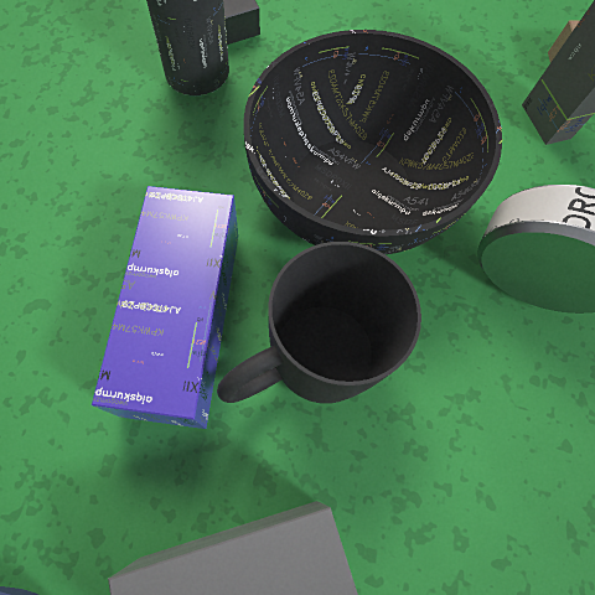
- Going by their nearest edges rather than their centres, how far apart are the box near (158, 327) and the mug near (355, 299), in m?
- 0.009 m
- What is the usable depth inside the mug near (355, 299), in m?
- 0.082 m
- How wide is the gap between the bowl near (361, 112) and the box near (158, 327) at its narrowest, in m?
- 0.015 m
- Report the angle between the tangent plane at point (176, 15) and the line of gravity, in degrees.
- 0°
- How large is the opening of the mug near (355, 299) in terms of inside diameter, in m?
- 0.069 m
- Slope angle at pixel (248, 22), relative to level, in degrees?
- 90°
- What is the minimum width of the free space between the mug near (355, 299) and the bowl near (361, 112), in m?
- 0.011 m
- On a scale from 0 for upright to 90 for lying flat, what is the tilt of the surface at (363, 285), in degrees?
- 2°
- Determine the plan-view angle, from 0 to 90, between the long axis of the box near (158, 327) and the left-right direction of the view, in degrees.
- 84°
